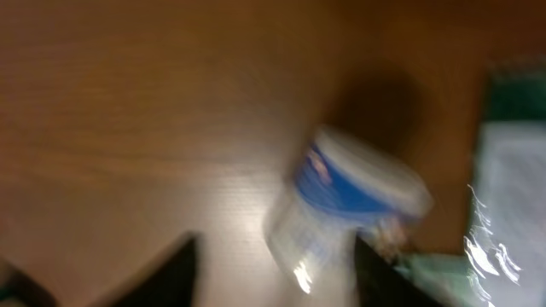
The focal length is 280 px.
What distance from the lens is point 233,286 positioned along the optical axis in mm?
282

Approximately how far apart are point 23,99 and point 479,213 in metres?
0.417

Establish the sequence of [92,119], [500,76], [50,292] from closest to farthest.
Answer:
[500,76]
[92,119]
[50,292]

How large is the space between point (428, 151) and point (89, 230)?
13.44 inches

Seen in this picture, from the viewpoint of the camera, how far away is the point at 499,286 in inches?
8.81

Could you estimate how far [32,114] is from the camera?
26.9 centimetres

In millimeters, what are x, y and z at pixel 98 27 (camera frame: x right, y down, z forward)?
(-144, -104, 229)

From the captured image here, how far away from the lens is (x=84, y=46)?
23.7cm

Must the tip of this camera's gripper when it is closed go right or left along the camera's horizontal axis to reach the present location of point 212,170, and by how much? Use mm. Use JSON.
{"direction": "left", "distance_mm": 52}

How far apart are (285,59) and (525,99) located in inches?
6.54

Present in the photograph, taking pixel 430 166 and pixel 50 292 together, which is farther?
pixel 50 292

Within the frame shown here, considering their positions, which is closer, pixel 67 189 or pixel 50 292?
pixel 67 189

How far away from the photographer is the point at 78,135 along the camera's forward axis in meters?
0.265

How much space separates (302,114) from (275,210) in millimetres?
89

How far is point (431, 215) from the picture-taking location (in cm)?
22.0

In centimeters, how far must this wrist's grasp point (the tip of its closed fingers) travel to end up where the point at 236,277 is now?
20.7

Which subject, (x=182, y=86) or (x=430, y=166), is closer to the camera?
(x=430, y=166)

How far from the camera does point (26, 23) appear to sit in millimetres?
241

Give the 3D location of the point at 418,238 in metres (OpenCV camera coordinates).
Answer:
(0.123, 0.071, 0.228)

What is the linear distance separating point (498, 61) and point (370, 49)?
83 millimetres

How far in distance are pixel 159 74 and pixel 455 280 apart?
0.999 feet

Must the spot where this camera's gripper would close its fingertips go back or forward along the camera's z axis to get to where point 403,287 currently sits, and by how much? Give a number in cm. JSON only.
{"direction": "back", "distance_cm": 3.5}

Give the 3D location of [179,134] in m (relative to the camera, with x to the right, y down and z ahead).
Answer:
(-0.080, -0.016, 0.243)

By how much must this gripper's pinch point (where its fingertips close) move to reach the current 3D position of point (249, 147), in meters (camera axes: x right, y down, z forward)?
(-0.017, -0.039, 0.139)

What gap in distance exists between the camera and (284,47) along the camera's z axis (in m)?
0.205

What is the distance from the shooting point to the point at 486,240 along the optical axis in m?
0.217

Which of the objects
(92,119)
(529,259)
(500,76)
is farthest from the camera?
(92,119)
